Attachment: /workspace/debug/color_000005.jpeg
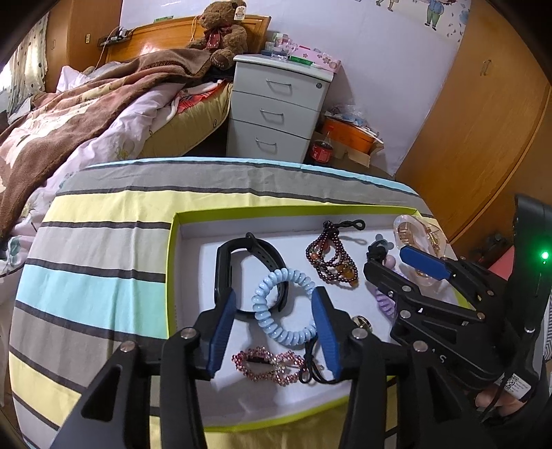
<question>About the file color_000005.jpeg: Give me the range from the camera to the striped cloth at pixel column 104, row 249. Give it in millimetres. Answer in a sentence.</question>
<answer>Its depth is about 148 millimetres.</answer>
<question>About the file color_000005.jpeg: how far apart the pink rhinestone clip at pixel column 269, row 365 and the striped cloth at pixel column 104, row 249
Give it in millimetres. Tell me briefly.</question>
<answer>Roughly 170 millimetres in a straight line.</answer>
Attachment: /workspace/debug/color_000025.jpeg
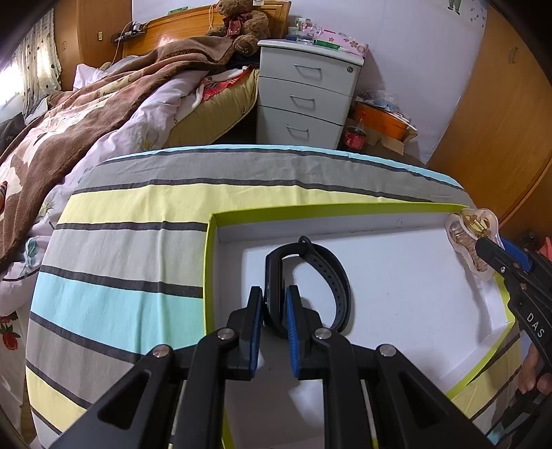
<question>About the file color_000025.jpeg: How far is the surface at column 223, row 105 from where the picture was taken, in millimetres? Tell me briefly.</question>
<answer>Looks like 635 millimetres.</answer>
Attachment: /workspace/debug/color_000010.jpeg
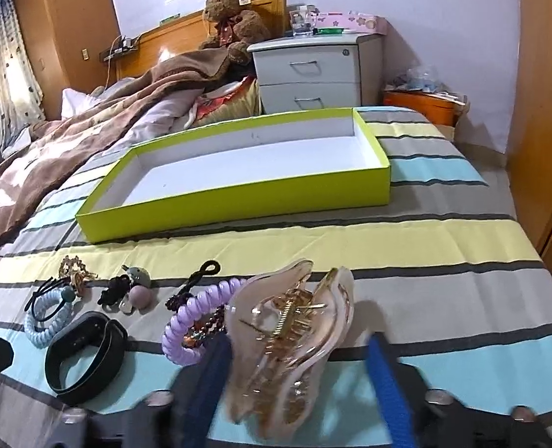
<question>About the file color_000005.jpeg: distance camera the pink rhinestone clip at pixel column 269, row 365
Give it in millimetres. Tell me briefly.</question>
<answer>Estimated at 122 millimetres.</answer>
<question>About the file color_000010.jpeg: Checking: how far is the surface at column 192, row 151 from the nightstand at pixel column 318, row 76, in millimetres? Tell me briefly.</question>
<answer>Around 765 millimetres, point to point.</answer>
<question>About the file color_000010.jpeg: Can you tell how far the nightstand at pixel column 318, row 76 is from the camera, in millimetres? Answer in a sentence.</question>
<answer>It's roughly 950 millimetres from the lens.</answer>
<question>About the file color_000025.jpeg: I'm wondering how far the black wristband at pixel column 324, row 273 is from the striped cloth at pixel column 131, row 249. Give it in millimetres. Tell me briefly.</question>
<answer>Roughly 147 millimetres.</answer>
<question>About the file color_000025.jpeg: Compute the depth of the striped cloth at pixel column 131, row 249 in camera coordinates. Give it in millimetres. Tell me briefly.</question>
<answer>Estimated at 141 millimetres.</answer>
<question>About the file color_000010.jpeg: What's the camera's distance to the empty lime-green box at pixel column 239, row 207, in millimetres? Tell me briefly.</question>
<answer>Looks like 235 millimetres.</answer>
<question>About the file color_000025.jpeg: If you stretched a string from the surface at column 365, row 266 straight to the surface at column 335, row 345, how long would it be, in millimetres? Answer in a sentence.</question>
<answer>I get 95 millimetres.</answer>
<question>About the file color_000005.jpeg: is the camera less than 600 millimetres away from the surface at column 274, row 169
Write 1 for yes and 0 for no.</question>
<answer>1</answer>
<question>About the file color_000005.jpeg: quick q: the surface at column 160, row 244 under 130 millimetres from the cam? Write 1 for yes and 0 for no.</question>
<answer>0</answer>
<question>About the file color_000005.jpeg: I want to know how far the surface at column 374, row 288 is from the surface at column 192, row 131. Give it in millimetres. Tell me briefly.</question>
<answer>Around 764 millimetres, point to point.</answer>
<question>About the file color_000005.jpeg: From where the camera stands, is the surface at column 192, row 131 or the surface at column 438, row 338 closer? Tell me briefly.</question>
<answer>Should be the surface at column 438, row 338.</answer>
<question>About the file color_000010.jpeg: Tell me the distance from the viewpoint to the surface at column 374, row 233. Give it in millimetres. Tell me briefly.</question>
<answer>About 200 millimetres.</answer>
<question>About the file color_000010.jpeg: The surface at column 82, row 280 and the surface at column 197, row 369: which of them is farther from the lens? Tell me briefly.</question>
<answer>The surface at column 82, row 280.</answer>
